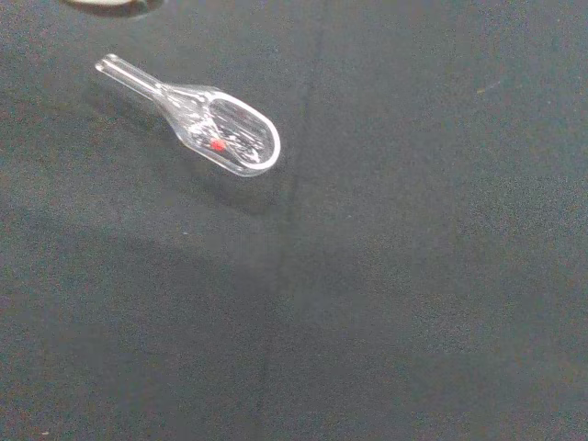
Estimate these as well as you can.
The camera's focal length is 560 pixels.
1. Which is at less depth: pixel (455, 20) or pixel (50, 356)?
Pixel (50, 356)
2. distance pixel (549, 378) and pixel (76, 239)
267 millimetres
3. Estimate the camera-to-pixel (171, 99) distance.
311 millimetres
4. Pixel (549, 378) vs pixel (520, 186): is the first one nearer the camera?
Yes
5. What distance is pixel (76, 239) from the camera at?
277 millimetres
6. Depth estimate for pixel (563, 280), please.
351 millimetres
